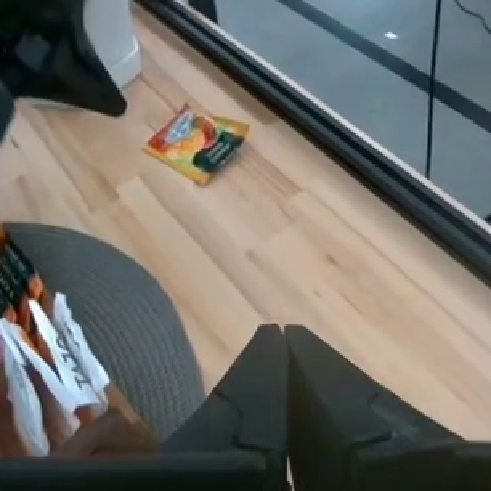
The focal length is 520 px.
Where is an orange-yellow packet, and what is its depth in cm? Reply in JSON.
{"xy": [196, 143], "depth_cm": 44.3}
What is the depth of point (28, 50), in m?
0.29
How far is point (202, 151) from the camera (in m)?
0.44
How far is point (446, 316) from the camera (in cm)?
33.0
